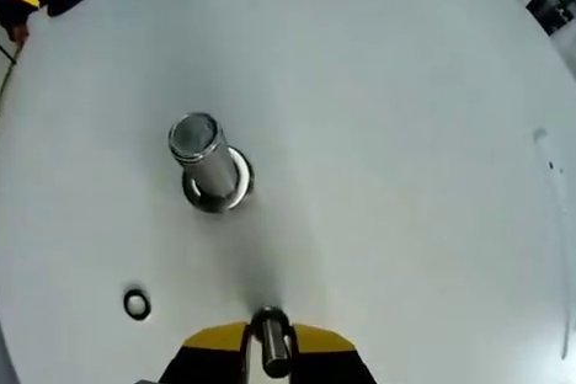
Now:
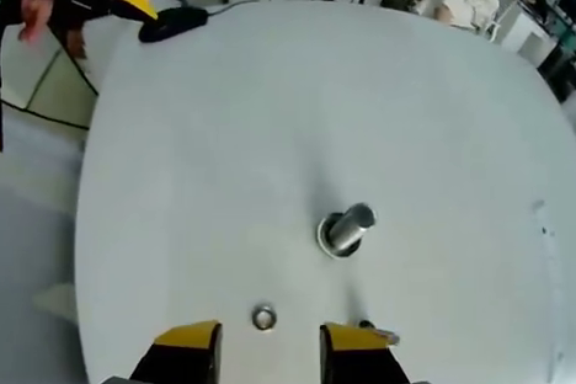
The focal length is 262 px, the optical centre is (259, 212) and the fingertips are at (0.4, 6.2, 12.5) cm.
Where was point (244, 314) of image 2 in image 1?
[115, 299]
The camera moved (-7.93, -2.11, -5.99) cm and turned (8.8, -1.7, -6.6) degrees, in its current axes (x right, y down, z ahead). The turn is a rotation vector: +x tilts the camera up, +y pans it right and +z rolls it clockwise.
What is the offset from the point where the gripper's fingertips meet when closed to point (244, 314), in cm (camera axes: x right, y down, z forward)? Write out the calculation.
In image 1: (115, 299)
Lens distortion: too large to triangulate
Depth by eye ≈ 18.9 cm
Right of the camera ≈ -1.1 cm
Down from the camera ≈ 7.8 cm
From the fingertips = (right, down, depth) − fingertips = (-1.1, 7.8, 18.9) − (0.4, 6.2, 12.5) = (-1.5, 1.6, 6.4) cm
If I closed now, would that point be between the fingertips? no
